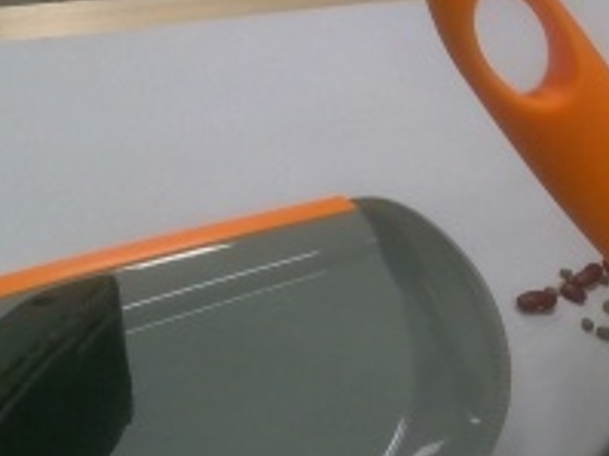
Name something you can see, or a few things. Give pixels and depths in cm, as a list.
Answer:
- pan [292, 399]: 20.1 cm

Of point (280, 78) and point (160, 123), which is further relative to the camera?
point (280, 78)

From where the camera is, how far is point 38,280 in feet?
0.75

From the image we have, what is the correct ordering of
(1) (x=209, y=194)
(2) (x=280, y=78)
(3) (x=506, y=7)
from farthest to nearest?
1. (3) (x=506, y=7)
2. (2) (x=280, y=78)
3. (1) (x=209, y=194)

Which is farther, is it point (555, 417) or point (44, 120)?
point (44, 120)

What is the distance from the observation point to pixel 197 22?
41.7 cm

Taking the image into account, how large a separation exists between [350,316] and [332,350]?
0.68 inches

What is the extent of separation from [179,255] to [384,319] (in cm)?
7.7

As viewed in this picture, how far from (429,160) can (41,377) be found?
26.4 cm

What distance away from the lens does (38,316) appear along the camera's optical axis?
0.281ft

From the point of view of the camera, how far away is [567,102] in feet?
0.43

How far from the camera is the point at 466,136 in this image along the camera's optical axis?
13.43 inches

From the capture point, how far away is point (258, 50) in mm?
395

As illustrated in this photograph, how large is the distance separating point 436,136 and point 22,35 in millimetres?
257

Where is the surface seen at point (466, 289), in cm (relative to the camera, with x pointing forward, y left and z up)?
(24.6, -6.2, -2.3)

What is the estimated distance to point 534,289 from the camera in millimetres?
251

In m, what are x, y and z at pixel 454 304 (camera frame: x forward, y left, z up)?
(0.240, -0.056, -0.028)

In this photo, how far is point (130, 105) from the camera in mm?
330
